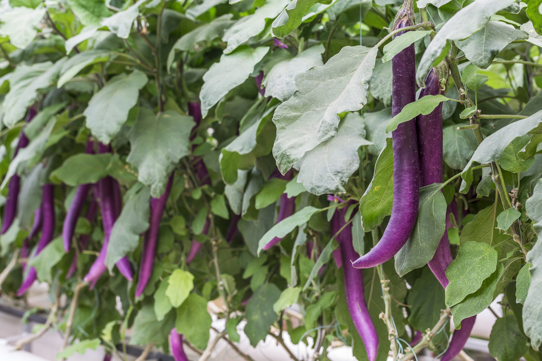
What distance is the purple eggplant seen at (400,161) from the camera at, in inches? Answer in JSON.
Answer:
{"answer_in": 29}
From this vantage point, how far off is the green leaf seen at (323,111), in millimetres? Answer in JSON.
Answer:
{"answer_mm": 742}
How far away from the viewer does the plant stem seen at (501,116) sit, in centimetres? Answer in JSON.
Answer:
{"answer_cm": 73}
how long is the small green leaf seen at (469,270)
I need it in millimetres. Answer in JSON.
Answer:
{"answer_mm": 85}
